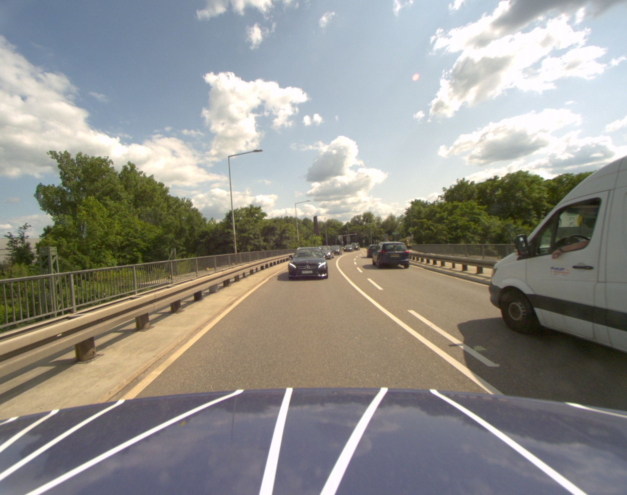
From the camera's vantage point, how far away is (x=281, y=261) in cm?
2325

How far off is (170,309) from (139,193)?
72.7 metres

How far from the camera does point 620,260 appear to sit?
3458mm

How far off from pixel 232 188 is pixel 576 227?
785 inches

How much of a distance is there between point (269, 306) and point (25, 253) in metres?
80.1

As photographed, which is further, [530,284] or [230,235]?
[230,235]

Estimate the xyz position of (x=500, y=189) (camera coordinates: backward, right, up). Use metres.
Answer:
(-79.96, 49.64, 15.40)

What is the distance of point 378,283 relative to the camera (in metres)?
12.2

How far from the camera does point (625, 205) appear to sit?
339cm

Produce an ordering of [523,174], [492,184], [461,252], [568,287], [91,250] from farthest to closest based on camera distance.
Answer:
[492,184] → [523,174] → [91,250] → [461,252] → [568,287]

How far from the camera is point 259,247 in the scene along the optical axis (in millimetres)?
40958

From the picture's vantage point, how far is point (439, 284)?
454 inches

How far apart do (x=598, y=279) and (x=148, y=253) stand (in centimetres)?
5469

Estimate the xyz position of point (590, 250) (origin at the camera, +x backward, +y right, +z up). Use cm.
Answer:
(-407, 365, -4)

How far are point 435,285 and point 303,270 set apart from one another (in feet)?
18.5

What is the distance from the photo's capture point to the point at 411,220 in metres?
72.2

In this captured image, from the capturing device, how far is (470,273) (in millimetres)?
13577

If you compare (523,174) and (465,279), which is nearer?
(465,279)

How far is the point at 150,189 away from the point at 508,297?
72.1 meters

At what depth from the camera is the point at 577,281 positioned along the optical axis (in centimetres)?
387

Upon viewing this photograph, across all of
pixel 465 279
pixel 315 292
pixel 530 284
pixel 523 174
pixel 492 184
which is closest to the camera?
pixel 530 284

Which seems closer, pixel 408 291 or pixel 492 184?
pixel 408 291

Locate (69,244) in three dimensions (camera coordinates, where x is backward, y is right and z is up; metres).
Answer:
(-35.48, -33.50, 0.40)
